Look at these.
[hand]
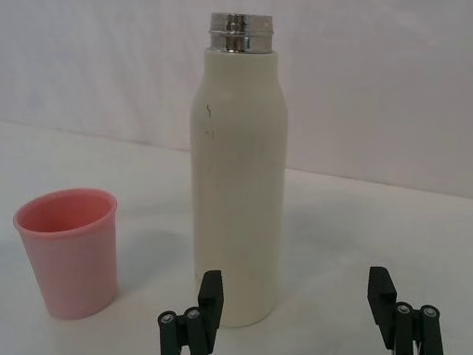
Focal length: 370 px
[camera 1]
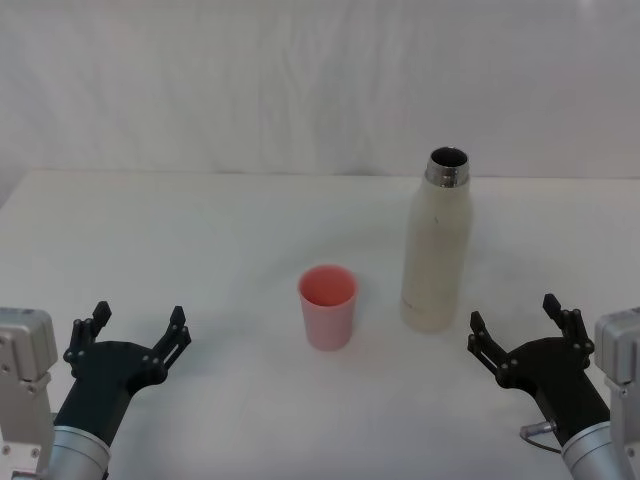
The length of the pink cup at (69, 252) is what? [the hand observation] about 10.0 cm
